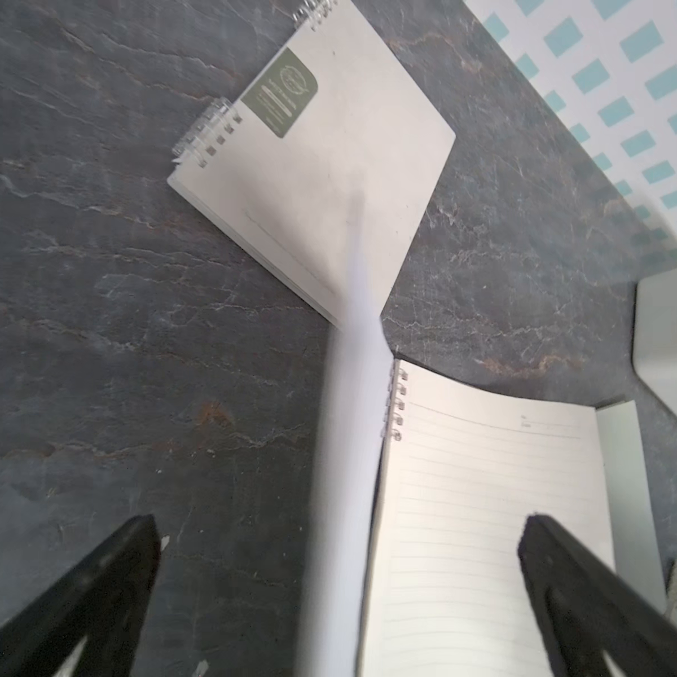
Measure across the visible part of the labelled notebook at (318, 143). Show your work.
True size ≈ 15.2 cm
Endpoints: (250, 84), (416, 229)
Size in the image = √((416 − 250)² + (229 − 84)²) = 220 px
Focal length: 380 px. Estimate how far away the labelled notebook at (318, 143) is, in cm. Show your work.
Depth = focal length × true size ÷ size in the image = 380 × 15.2 ÷ 220 = 26.3 cm
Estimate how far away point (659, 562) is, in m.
0.426
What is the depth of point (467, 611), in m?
0.272
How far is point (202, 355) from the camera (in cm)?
20.4
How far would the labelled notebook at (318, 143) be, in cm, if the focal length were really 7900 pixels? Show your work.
Depth = focal length × true size ÷ size in the image = 7900 × 15.2 ÷ 220 = 545.8 cm
